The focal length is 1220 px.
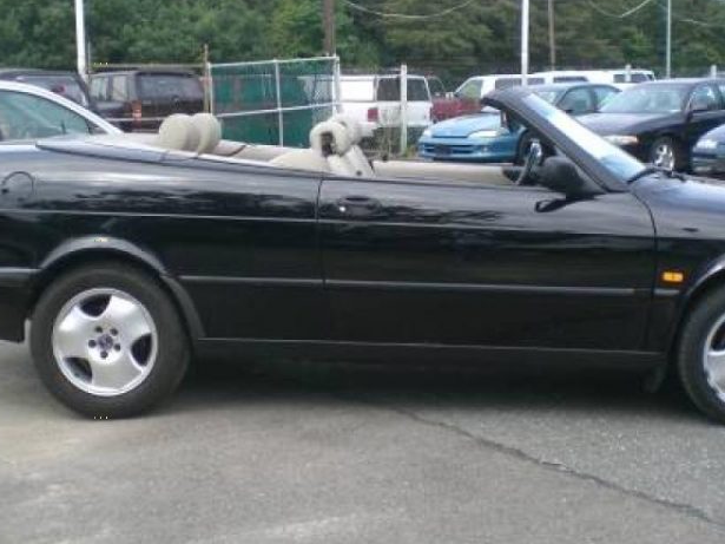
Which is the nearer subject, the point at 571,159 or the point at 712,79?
the point at 571,159

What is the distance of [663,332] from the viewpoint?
5401mm

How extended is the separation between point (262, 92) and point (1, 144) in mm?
14687

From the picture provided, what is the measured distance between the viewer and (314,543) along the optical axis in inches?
166

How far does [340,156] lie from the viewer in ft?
18.8

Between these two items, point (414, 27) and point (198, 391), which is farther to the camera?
point (414, 27)

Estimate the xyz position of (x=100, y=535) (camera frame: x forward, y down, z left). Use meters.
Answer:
(4.33, 0.92, 0.91)

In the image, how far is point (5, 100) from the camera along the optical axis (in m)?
9.87

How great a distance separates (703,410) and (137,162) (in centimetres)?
282

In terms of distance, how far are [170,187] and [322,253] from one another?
76 centimetres

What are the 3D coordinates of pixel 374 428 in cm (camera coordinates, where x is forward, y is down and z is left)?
(547, 70, -5)

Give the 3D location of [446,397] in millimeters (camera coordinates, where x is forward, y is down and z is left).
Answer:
(5963, 611, -410)

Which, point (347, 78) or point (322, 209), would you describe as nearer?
point (322, 209)

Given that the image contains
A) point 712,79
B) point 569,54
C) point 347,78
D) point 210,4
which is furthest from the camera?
point 569,54

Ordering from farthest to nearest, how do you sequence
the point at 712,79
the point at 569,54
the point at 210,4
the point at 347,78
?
the point at 569,54 → the point at 210,4 → the point at 347,78 → the point at 712,79

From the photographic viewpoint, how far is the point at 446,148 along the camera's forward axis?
60.5 ft

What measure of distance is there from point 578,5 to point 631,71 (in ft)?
106

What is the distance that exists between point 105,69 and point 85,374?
2375cm

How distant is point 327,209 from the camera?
548 cm

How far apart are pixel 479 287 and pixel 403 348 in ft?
1.49

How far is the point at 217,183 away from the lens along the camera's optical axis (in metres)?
5.58

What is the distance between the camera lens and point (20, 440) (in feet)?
17.8

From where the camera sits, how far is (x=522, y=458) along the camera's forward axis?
5.04 meters
